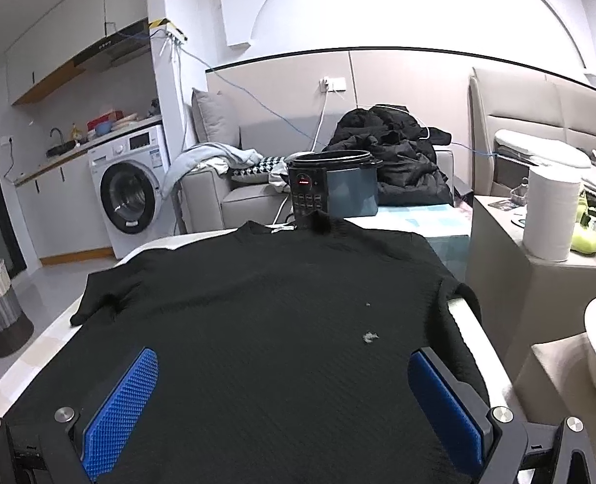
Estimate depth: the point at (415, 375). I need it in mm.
Around 103 mm.
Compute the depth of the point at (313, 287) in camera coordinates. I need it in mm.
Around 417 mm.
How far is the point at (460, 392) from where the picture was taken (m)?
Around 0.078 m.
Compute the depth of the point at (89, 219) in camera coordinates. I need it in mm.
Around 2080 mm.
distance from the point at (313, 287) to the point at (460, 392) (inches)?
Around 13.4 in.
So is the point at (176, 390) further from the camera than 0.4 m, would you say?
No.
